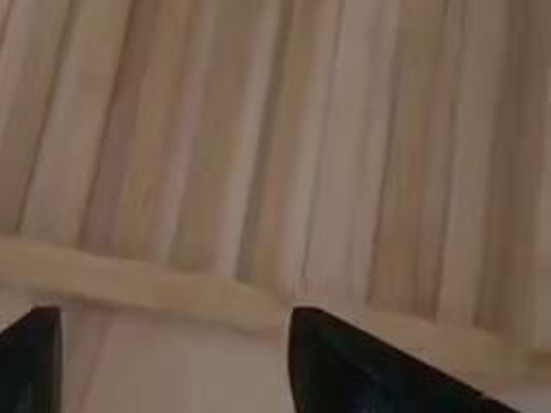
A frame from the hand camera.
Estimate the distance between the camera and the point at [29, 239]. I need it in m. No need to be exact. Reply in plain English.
The image puts the point at [29, 239] at a depth of 0.28 metres.
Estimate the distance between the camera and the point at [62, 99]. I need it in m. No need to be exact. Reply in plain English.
The image puts the point at [62, 99] at a depth of 0.30 metres.
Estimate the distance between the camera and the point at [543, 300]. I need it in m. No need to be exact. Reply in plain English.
The image puts the point at [543, 300] at a depth of 0.29 metres.
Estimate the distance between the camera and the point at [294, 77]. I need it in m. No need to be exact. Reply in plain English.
The image puts the point at [294, 77] at a depth of 0.32 metres.
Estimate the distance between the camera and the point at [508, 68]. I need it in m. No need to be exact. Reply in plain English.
The image puts the point at [508, 68] at a depth of 0.33 metres.
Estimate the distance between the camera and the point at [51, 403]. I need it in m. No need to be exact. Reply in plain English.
The image puts the point at [51, 403] at a depth of 0.09 metres.
